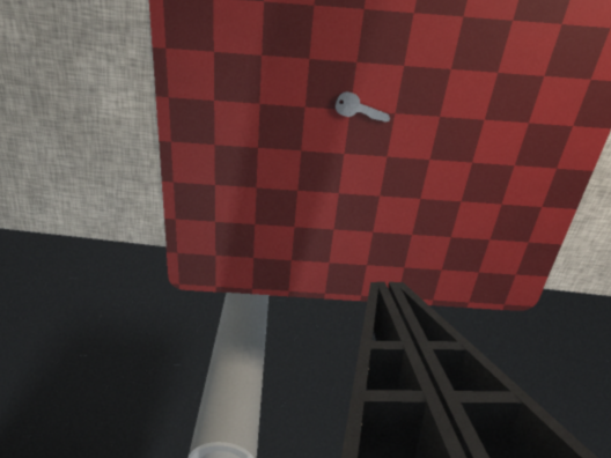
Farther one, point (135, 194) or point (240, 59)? Point (135, 194)
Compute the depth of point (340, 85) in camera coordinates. Roughly 33.0 cm
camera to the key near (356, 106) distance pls Roughly 33.6 cm
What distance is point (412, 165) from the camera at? Roughly 36.7 cm
